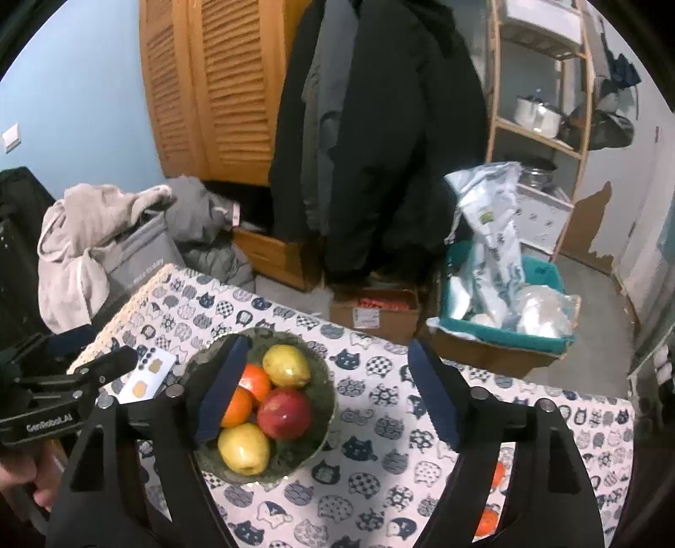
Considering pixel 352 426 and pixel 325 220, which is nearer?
pixel 352 426

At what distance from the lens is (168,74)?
0.616 m

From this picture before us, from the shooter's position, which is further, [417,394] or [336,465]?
[417,394]

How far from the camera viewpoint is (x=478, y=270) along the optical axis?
49.2 cm

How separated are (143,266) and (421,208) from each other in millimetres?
675

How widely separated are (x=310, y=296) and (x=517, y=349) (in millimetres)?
741

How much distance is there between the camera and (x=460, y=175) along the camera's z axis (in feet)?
1.339

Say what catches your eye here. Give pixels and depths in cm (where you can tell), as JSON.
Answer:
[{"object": "dark green patterned bowl", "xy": [324, 392], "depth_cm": 32.2}, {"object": "white phone", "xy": [147, 374], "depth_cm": 36.4}, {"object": "cardboard box", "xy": [375, 309]}]

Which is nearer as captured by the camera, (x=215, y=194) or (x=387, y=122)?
(x=387, y=122)

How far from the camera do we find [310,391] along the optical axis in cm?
33.0

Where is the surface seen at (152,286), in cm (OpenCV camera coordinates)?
(-41.0, 3.2, 51.8)

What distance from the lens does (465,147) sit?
0.463 meters

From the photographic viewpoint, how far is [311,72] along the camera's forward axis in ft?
1.441

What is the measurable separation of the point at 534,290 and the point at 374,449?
461 millimetres

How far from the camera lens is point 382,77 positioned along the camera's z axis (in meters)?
0.386

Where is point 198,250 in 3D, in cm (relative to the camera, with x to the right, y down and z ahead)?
(-45.6, -8.1, 85.4)

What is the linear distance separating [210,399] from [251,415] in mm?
291

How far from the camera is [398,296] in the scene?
80.0 centimetres
